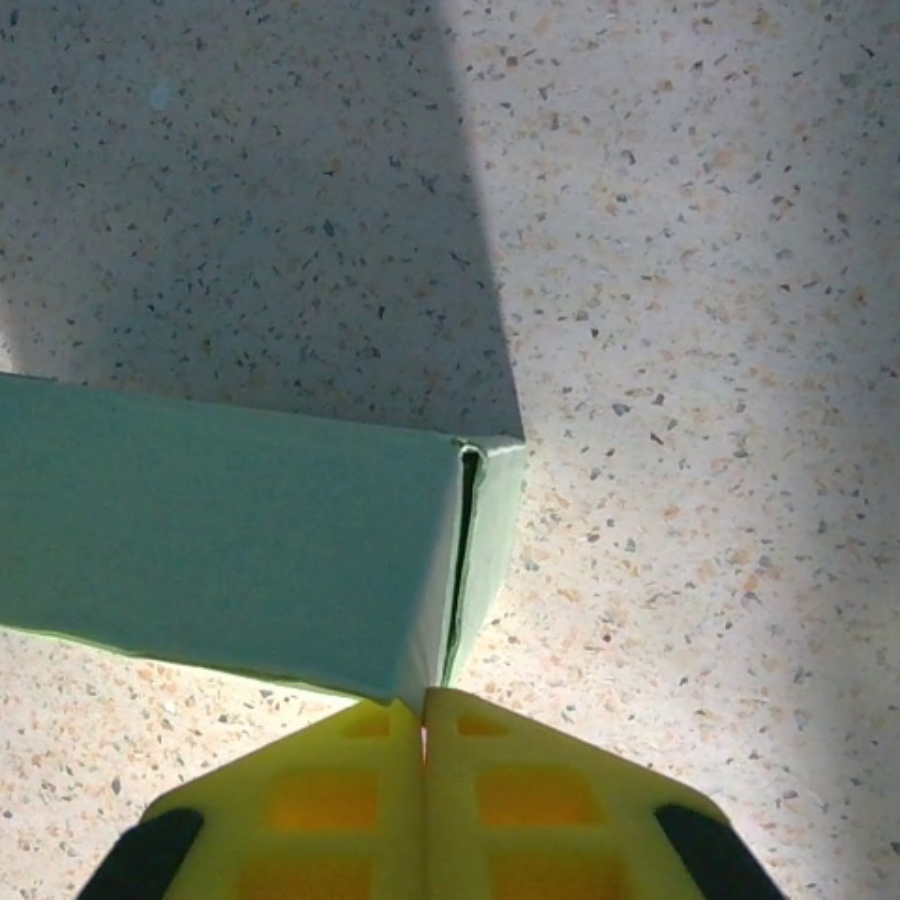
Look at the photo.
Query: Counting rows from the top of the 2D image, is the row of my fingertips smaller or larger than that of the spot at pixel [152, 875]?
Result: The row number is smaller for the fingertips.
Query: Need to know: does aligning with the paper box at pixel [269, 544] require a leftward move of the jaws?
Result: yep
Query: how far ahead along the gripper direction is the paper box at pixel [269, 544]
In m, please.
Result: Close to 0.009 metres.
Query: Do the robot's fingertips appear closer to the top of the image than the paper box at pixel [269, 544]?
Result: Nope.
